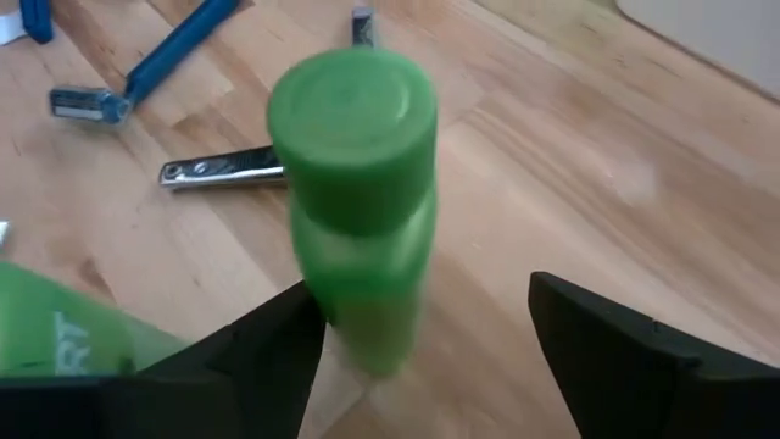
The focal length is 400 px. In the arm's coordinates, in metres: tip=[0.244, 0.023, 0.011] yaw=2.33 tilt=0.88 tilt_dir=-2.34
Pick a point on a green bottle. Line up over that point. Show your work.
Green bottle: pixel (354, 98)
Where the gripper would land: (437, 287)
Offset right in the picture ≈ -0.014 m
Offset up in the picture ≈ 0.003 m
Picture right, in the arm's axes = (cos(yaw), sin(yaw)) = (cos(2.33), sin(2.33)) = (-0.688, 0.725)
Picture up, in the arm's axes = (-sin(yaw), cos(yaw)) = (-0.725, -0.688)
Move = offset right × picture right + offset up × picture up = -0.014 × (-0.688, 0.725) + 0.003 × (-0.725, -0.688) = (0.007, -0.012) m
Goal = tip + move = (0.244, 0.023) + (0.007, -0.012) = (0.251, 0.011) m
Length of the move = √(0.007² + (-0.012)²) = 0.014 m
Lined up before moving (within 0.02 m)? 0.014 < 0.02, so yes
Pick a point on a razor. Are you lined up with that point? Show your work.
Razor: pixel (101, 105)
Where the gripper would land: (437, 287)
Offset right in the picture ≈ -0.136 m
Offset up in the picture ≈ 0.085 m
Picture right, in the arm's axes = (cos(yaw), sin(yaw)) = (cos(2.33), sin(2.33)) = (-0.688, 0.725)
Picture up, in the arm's axes = (-sin(yaw), cos(yaw)) = (-0.725, -0.688)
Move = offset right × picture right + offset up × picture up = -0.136 × (-0.688, 0.725) + 0.085 × (-0.725, -0.688) = (0.032, -0.157) m
Goal = tip + move = (0.244, 0.023) + (0.032, -0.157) = (0.276, -0.134) m
Length of the move = √(0.032² + (-0.157)²) = 0.160 m
Lined up (within 0.02 m)? 0.160 ≥ 0.02, so no
